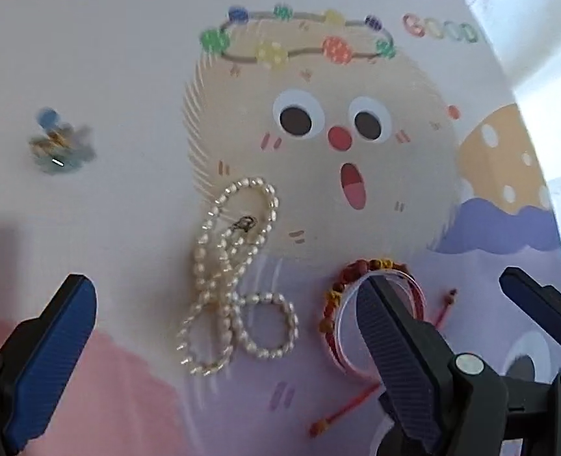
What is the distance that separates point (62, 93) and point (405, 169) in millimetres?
193

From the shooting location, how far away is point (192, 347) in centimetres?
17.1

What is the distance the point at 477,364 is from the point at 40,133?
196 mm

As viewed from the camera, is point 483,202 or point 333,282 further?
point 483,202

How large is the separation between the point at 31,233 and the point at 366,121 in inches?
7.38

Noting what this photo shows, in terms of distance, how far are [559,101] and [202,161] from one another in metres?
0.271

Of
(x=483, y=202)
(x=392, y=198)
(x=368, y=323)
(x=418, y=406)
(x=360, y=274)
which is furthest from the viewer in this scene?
(x=483, y=202)

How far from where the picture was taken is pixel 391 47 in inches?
9.58

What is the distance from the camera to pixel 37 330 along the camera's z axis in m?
0.078

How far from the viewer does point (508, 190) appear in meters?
0.254

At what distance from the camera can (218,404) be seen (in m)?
0.170

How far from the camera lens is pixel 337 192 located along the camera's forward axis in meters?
0.208

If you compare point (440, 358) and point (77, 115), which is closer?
point (440, 358)

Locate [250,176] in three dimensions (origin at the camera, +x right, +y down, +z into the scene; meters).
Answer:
(-0.014, -0.025, 0.194)

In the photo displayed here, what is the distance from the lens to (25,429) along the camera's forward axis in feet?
0.202

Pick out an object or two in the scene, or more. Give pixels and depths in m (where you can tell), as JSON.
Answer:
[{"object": "cartoon tabletop", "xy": [107, 49], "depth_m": 0.182}, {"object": "bracelet", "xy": [356, 272]}, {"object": "white pearl necklace", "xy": [232, 283]}]

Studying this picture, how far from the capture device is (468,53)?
0.892 ft

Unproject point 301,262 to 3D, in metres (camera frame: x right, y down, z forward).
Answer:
(0.010, 0.017, 0.195)
